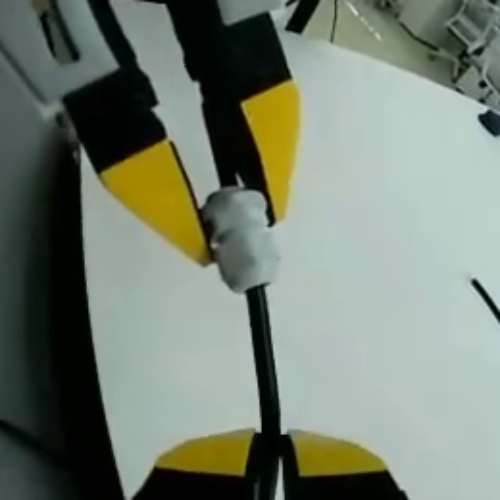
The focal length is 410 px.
For my lab report, what is the width of the gland, in mm? No need to be exact. Just the number. 19
Need to know how long the gland is before moving on. Measure in mm. No need to be exact. Just the number. 30
